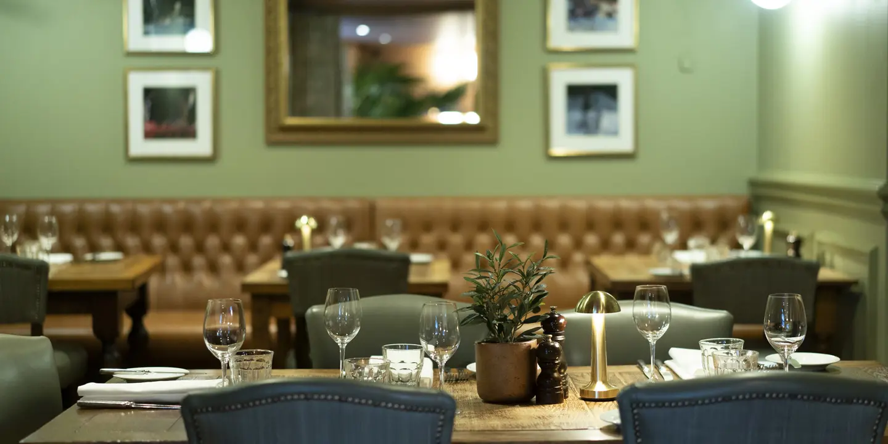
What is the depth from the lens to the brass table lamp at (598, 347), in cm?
211.7
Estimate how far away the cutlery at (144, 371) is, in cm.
226.0
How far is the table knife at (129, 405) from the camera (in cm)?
202.3
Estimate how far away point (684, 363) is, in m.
2.367
